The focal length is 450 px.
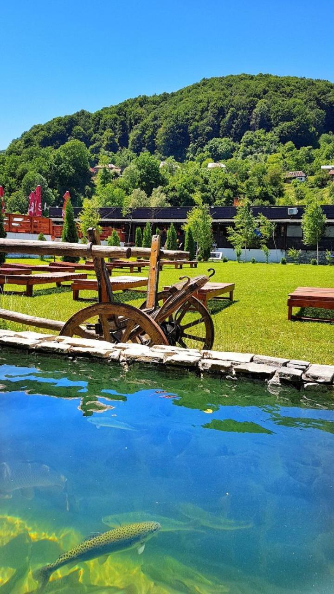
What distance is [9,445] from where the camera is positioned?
10.7 ft

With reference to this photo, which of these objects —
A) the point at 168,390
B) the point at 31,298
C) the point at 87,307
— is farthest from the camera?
the point at 31,298

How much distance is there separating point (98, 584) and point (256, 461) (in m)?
1.39

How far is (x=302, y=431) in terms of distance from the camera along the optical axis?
11.4 feet

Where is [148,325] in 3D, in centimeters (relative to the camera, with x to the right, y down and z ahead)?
(-21, 32, 500)

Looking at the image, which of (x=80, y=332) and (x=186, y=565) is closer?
(x=186, y=565)

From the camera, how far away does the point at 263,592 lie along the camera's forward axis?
205 centimetres

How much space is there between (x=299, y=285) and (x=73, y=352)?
46.1 feet

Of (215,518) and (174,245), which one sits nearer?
(215,518)

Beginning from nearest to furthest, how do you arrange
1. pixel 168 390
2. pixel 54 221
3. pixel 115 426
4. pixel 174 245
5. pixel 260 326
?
pixel 115 426 < pixel 168 390 < pixel 260 326 < pixel 174 245 < pixel 54 221

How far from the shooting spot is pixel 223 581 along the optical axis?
2.11m

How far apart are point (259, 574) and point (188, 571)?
1.12 ft

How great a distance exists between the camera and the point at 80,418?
3729mm

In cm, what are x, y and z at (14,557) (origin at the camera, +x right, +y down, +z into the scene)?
(-76, 129, 223)

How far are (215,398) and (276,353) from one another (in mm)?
2625

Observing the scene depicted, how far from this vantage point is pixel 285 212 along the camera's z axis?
4344cm

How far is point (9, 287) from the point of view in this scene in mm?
13906

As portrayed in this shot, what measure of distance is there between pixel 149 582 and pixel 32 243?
4.26 metres

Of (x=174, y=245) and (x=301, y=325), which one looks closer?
(x=301, y=325)

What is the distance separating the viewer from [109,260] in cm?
2169

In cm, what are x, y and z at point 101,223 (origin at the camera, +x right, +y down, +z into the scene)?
(-749, -834, 5131)

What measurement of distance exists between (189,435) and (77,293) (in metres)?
8.63

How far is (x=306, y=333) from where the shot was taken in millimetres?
8234
